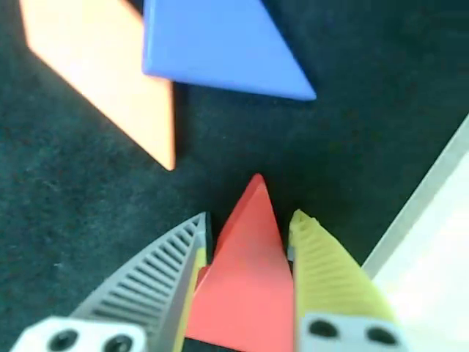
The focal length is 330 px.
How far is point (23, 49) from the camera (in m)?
0.095
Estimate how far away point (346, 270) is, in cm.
9.3
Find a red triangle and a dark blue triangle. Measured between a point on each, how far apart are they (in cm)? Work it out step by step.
Red triangle: at (242, 311), depth ≈ 13.0 cm
Dark blue triangle: at (225, 44), depth ≈ 8.5 cm
Difference in the image plane ≈ 8.7 cm
Depth difference = 13.0 − 8.5 = 4.5 cm
Total distance = √(difference in the image plane² + depth difference²) = √(8.7² + 4.5²) = 9.8 cm
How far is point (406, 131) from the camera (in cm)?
10.4
